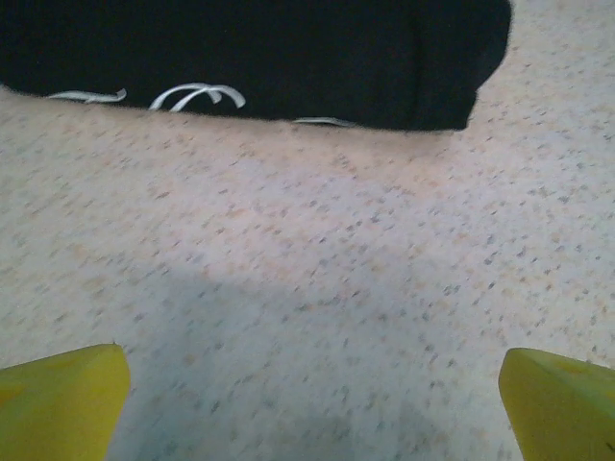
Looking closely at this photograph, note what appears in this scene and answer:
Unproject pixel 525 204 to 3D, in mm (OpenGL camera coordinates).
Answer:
(105, 13, -179)

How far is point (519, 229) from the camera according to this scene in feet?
0.565

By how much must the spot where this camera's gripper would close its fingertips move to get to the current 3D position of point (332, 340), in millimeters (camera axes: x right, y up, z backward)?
(8, -10, -55)

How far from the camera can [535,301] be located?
6.11 inches

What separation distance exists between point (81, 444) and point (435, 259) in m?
0.140

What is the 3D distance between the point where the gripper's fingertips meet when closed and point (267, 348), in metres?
0.058

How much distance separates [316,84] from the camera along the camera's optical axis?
0.181m

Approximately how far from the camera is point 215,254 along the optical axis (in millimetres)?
168

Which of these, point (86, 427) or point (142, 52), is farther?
point (142, 52)

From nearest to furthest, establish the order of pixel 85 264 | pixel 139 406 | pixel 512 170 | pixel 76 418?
pixel 76 418, pixel 139 406, pixel 85 264, pixel 512 170

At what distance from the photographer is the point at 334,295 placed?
0.517 ft

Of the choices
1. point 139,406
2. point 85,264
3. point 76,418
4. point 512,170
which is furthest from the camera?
point 512,170

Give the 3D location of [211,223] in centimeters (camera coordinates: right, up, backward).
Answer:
(-4.5, 0.3, -17.6)

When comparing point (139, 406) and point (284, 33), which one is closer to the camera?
point (139, 406)

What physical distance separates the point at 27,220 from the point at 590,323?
10.02 inches

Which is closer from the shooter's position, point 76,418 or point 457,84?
point 76,418

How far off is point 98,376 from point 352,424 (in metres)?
0.089

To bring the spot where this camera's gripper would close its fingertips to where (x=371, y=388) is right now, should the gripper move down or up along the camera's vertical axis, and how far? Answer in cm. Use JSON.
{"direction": "down", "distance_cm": 2.5}

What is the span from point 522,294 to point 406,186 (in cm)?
7.0

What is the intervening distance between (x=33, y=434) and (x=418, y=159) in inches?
7.14

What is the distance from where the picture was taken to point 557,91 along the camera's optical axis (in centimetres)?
21.8

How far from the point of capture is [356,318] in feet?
0.501

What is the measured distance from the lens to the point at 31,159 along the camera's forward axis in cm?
19.6

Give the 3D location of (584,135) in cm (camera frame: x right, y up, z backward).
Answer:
(15.0, 5.1, -20.0)

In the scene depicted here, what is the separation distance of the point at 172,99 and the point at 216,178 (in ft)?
0.165

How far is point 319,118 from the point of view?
7.78 inches

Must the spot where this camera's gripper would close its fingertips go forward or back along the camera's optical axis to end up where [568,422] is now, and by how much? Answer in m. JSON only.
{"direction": "back", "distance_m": 0.023}
